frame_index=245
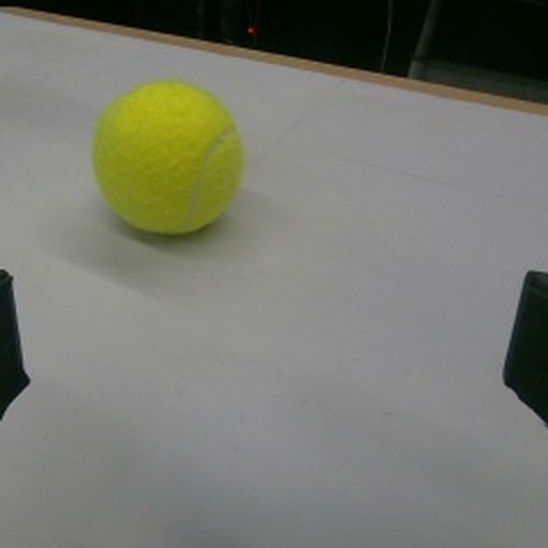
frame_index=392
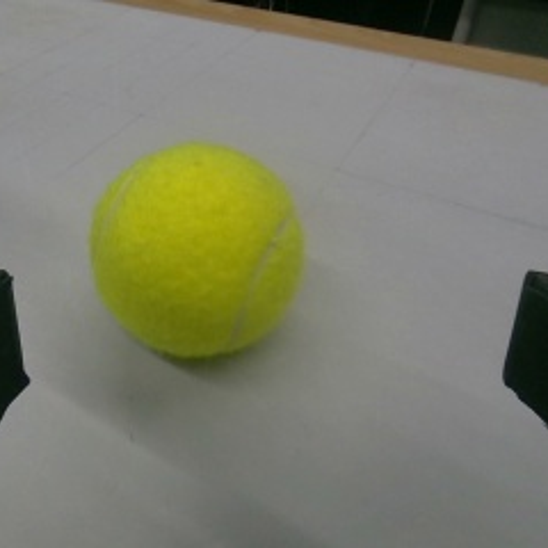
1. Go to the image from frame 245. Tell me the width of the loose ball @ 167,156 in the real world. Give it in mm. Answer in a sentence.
It's about 63 mm across.
